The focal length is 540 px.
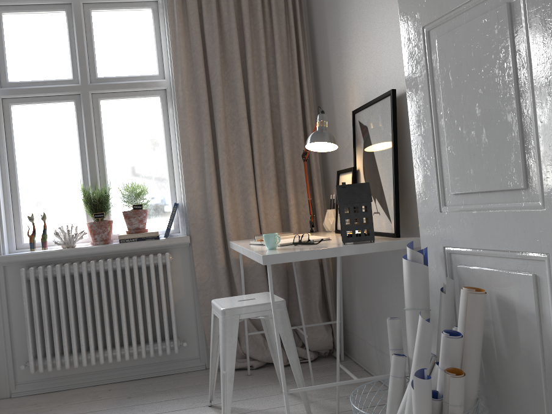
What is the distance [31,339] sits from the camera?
304cm

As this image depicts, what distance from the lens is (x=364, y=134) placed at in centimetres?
260

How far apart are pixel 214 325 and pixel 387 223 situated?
0.98m

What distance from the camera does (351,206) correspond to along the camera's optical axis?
2158mm

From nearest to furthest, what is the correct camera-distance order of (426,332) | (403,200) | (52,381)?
(426,332)
(403,200)
(52,381)

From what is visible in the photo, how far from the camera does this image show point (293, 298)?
132 inches

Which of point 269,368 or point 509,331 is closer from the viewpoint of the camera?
point 509,331

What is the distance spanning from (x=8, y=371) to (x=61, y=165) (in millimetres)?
1241

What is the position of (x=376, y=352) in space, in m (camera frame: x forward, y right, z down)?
(2.88, 0.53, 0.77)

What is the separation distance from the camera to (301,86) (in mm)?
3416

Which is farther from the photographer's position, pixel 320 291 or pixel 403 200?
pixel 320 291

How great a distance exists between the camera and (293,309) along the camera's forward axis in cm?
335

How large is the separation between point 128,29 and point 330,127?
141 cm

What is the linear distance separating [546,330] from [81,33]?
9.83ft

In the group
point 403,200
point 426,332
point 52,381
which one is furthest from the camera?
point 52,381

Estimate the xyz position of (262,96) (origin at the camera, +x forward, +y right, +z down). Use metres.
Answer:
(3.34, -0.08, -0.68)

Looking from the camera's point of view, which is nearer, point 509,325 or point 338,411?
point 509,325

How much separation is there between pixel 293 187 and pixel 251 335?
3.03 feet

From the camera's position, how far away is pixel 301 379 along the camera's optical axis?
2.43 metres

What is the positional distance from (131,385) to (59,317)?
579 mm

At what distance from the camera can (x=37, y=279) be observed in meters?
3.12

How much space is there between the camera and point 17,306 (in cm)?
314

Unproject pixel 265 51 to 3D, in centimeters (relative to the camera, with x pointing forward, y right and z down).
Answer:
(334, -6, -95)
